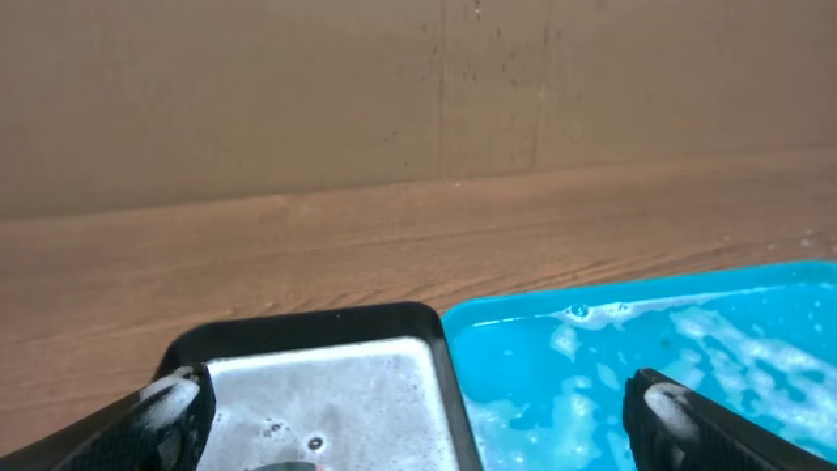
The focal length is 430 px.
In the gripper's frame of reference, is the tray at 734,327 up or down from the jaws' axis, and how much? down 5.7 in
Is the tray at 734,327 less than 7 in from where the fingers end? no
